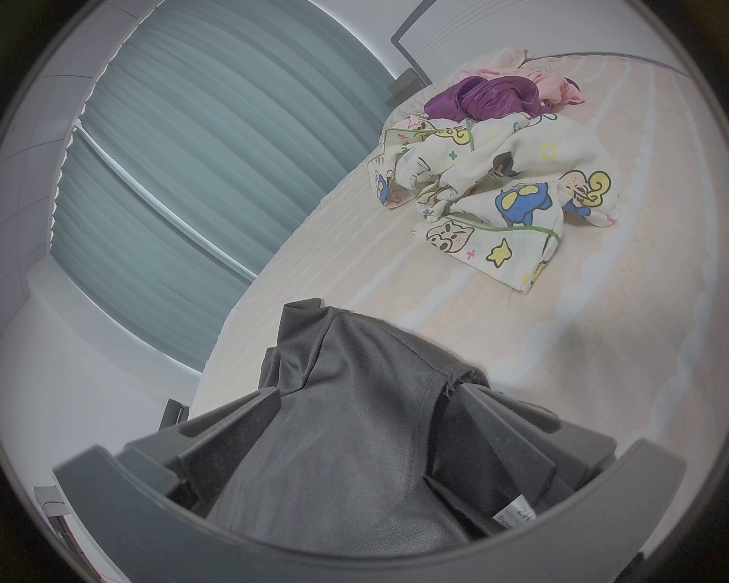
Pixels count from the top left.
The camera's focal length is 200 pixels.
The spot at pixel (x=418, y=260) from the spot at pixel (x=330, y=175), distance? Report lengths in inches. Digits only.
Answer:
52.0
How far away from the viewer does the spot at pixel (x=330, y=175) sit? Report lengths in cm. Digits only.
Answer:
122.9
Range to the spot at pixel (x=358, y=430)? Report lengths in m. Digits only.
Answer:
0.123
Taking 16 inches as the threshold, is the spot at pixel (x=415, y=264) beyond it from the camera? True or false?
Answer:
False.
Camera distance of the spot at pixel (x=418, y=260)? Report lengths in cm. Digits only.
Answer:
19.0
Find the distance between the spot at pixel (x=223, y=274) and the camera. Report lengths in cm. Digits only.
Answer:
137.6
